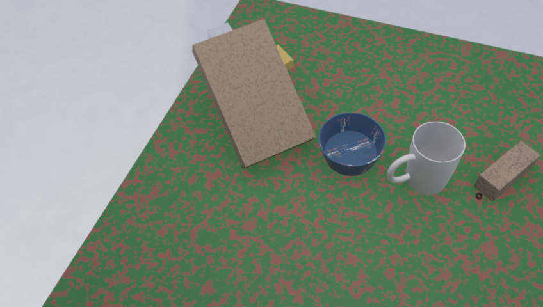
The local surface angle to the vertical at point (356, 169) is 13°.
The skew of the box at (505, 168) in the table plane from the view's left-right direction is 38°.
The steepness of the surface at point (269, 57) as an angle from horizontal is 30°.
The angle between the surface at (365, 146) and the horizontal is 0°.
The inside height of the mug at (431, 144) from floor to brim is 3.9 inches.
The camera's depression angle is 55°.
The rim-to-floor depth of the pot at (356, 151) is 1.5 inches.
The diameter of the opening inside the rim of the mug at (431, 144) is 2.9 inches.
